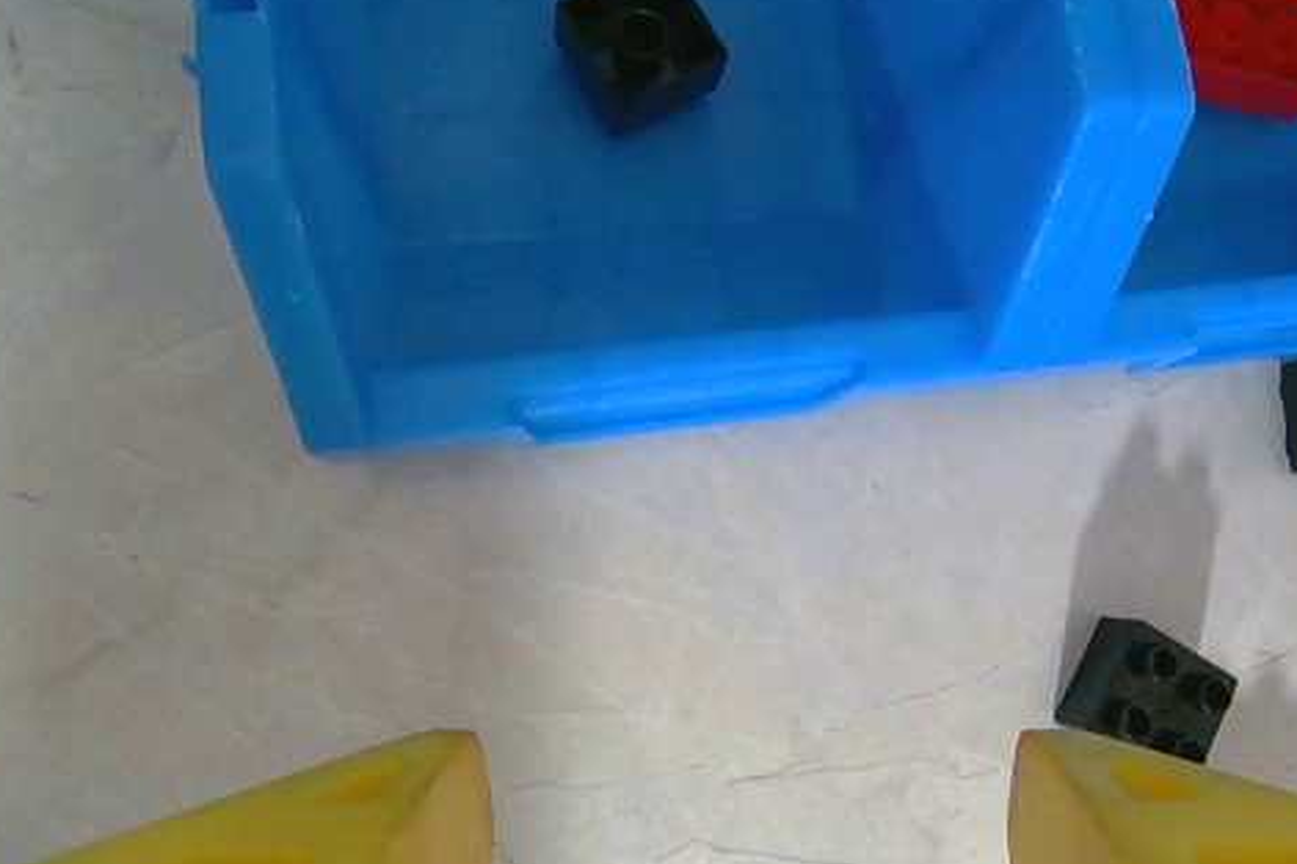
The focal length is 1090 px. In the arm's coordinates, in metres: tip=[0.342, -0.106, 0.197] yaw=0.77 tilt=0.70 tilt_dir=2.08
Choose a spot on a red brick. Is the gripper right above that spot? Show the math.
Red brick: at (1254, 26)
Going straight down, the gripper lands at: (593, 683)
Offset right in the image ≈ 0.178 m
Offset up in the image ≈ 0.175 m
Image right, in the arm's axes = (cos(yaw), sin(yaw)) = (cos(0.77), sin(0.77)) = (0.718, 0.696)
Image up, in the arm's axes = (-sin(yaw), cos(yaw)) = (-0.696, 0.718)
Move = offset right * image right + offset up * image up = 0.178 * (0.718, 0.696) + 0.175 * (-0.696, 0.718) = (0.006, 0.250) m
Goal = tip + move = (0.342, -0.106) + (0.006, 0.250) = (0.348, 0.144) m
Length of the move = sqrt(0.006^2 + 0.250^2) = 0.250 m
Lined up (within 0.02 m)? 0.250 >= 0.02, so no
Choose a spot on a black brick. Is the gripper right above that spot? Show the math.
Black brick: at (641, 40)
Going straight down, the gripper lands at: (593, 683)
Offset right in the image ≈ 0.006 m
Offset up in the image ≈ 0.154 m
Image right, in the arm's axes = (cos(yaw), sin(yaw)) = (cos(0.77), sin(0.77)) = (0.718, 0.696)
Image up, in the arm's axes = (-sin(yaw), cos(yaw)) = (-0.696, 0.718)
Move = offset right * image right + offset up * image up = 0.006 * (0.718, 0.696) + 0.154 * (-0.696, 0.718) = (-0.103, 0.115) m
Goal = tip + move = (0.342, -0.106) + (-0.103, 0.115) = (0.239, 0.009) m
Length of the move = sqrt((-0.103)^2 + 0.115^2) = 0.154 m
Lined up (within 0.02 m)? 0.154 >= 0.02, so no
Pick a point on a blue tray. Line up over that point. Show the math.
Blue tray: at (677, 382)
Going straight down, the gripper lands at: (593, 683)
Offset right in the image ≈ 0.010 m
Offset up in the image ≈ 0.061 m
Image right, in the arm's axes = (cos(yaw), sin(yaw)) = (cos(0.77), sin(0.77)) = (0.718, 0.696)
Image up, in the arm's axes = (-sin(yaw), cos(yaw)) = (-0.696, 0.718)
Move = offset right * image right + offset up * image up = 0.010 * (0.718, 0.696) + 0.061 * (-0.696, 0.718) = (-0.035, 0.051) m
Goal = tip + move = (0.342, -0.106) + (-0.035, 0.051) = (0.307, -0.055) m
Length of the move = sqrt((-0.035)^2 + 0.051^2) = 0.062 m
Lined up before the move (within 0.02 m)? 0.062 >= 0.02, so no
